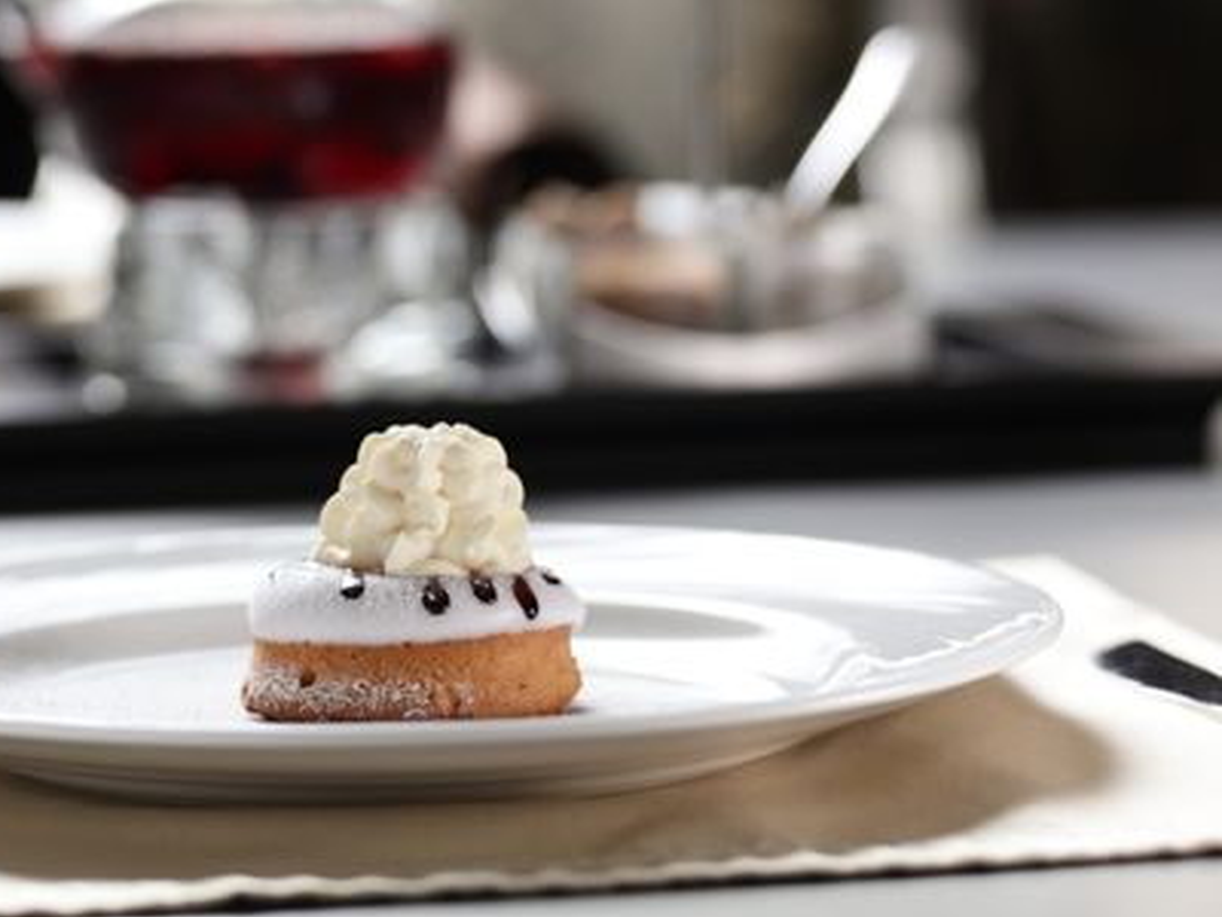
Question: How far into the scene is the white ceramic plate @ 181,664, counting from the camera?
[A] 226.6 cm [B] 107.2 cm
Answer: [B]

Question: What's the depth to the small dessert cake?
[A] 98.6 cm [B] 43.3 cm [C] 65.4 cm [D] 148.7 cm
Answer: [A]

Question: Estimate the camera's range to the whipped cream swirl.
[A] 167.4 cm [B] 34.3 cm [C] 58.2 cm [D] 98.7 cm
Answer: [D]

Question: Which has the lower depth value, the surface at 1101,612 or the surface at 838,343?
[A] the surface at 838,343 [B] the surface at 1101,612
Answer: [B]

Question: How far apart are the white ceramic plate @ 181,664 and the whipped cream swirl @ 429,505 in real space, point to point?
[A] 10.5 cm [B] 20.7 cm [C] 5.3 cm
Answer: [A]

Question: Let me know the depth of the surface at 804,252.
[A] 157.8 cm [B] 229.5 cm
Answer: [A]

